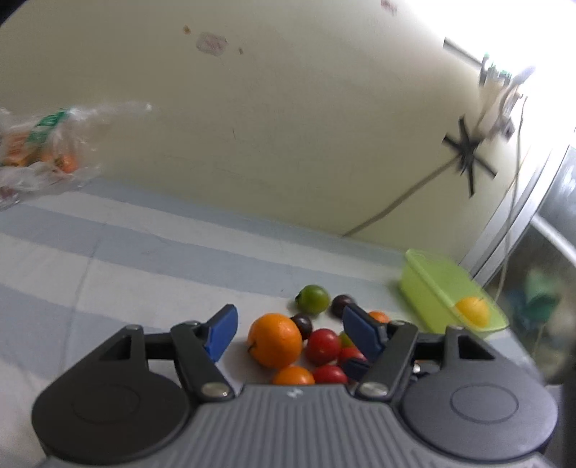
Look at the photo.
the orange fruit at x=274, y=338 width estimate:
4.1 centimetres
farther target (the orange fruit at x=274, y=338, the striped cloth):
the striped cloth
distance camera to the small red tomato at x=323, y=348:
20.5 centimetres
